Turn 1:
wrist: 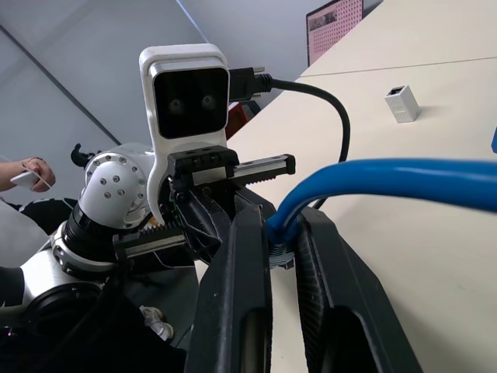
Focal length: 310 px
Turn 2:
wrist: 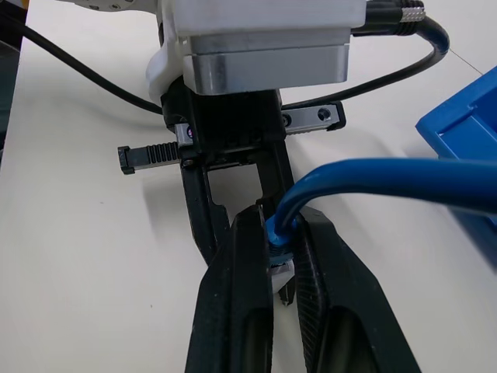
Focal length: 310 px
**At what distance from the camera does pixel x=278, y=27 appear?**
7 centimeters

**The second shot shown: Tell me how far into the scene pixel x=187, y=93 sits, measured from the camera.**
12 centimeters

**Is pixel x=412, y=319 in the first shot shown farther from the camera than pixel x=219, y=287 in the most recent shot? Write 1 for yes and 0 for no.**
1

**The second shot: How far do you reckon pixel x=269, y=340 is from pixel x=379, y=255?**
13 centimeters

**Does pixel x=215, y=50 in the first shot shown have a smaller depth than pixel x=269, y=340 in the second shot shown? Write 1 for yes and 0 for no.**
0

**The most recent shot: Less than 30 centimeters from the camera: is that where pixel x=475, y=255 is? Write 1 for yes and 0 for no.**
1

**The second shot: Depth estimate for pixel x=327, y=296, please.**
6 centimeters

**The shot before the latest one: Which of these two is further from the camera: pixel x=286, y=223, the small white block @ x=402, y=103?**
the small white block @ x=402, y=103

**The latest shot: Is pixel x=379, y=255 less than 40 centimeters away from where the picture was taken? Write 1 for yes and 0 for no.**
1

